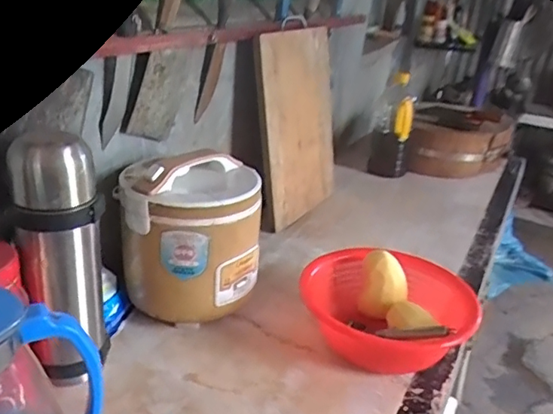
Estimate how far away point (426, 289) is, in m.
0.750
